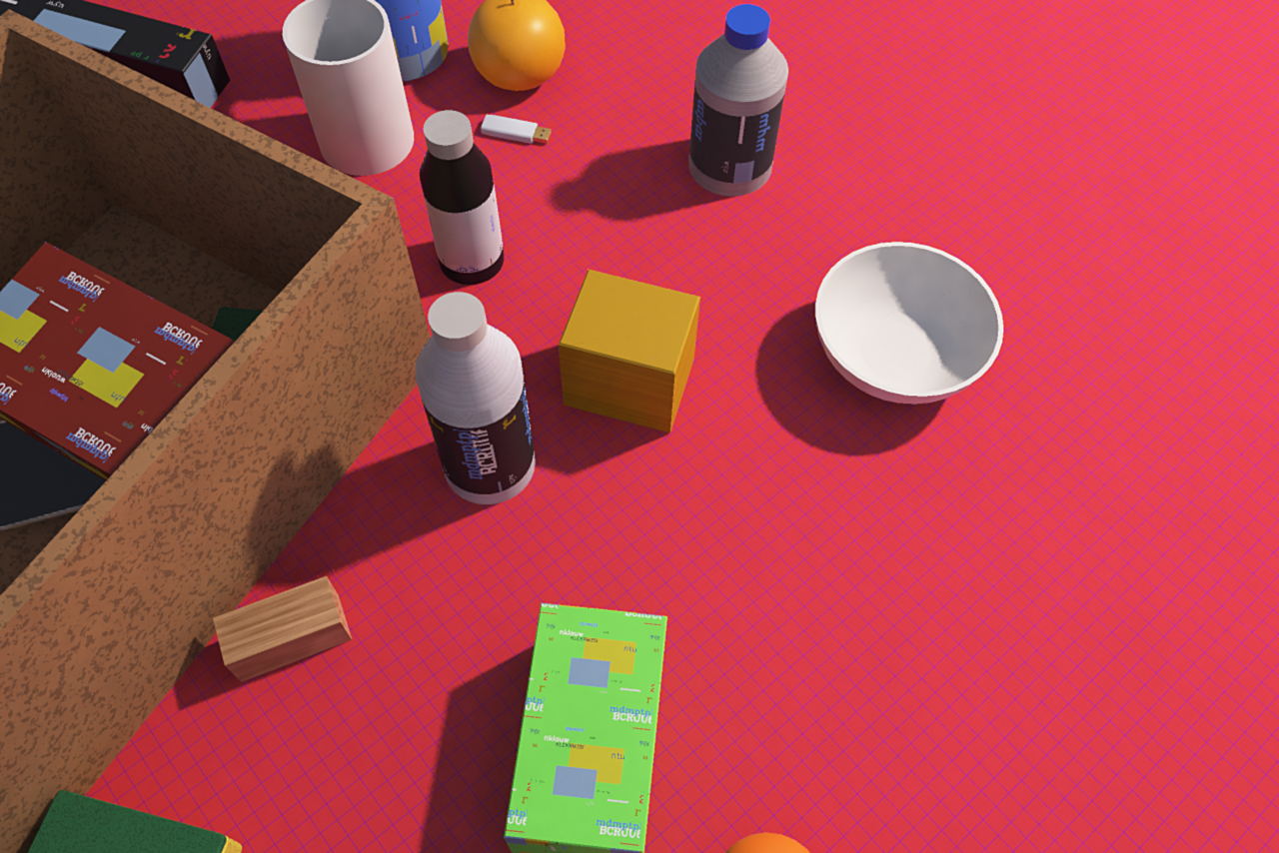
**Question:** Is the bowl seen at (x=907, y=322) less than 20 inches out from the lens? Yes or no?
**Answer:** No.

**Question:** Tell me which of the mug seen at (x=352, y=89) and pixel (x=128, y=315) sits nearer to the lens. Reply in plain English.
**Answer:** Pixel (x=128, y=315) is nearer the lens.

**Question:** Which of pixel (x=97, y=65) and pixel (x=191, y=11) is at the greater distance from the camera? Reply in plain English.
**Answer:** Pixel (x=191, y=11) is more distant.

**Question:** Please tell me whether pixel (x=443, y=188) or pixel (x=882, y=825) is farther from the camera. Reply in plain English.
**Answer:** Pixel (x=443, y=188) is further.

**Question:** What distance is the bottle seen at (x=461, y=201) from the camera at? (Unit: inches) A rough figure will do. Reply in plain English.
**Answer:** Roughly 29 inches.

**Question:** Pixel (x=241, y=610) is how far from the camera? (Unit: inches) A rough figure will do. Reply in plain English.
**Answer:** 26 inches from the camera.

